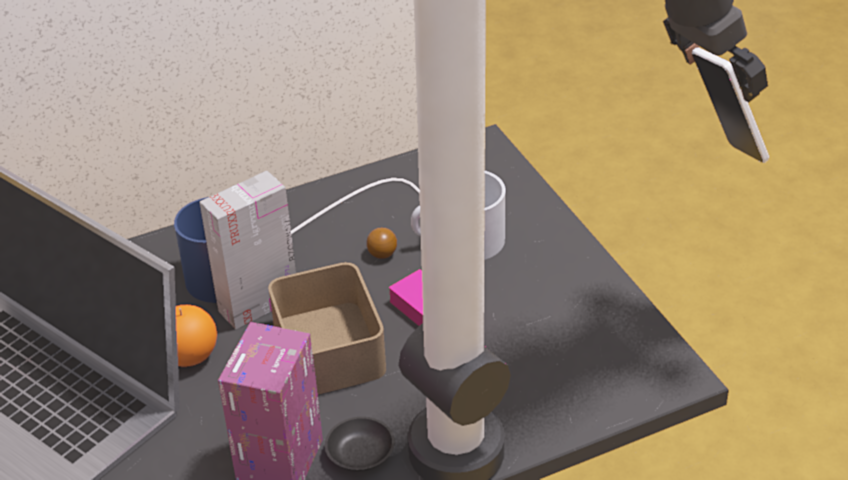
[INFO] estimated depth of the box at pixel (248, 245): 1.72 meters
[INFO] real distance point (75, 194) to point (673, 126): 1.68 meters
[INFO] direct distance point (503, 173)–the ball at pixel (381, 243): 0.24 meters
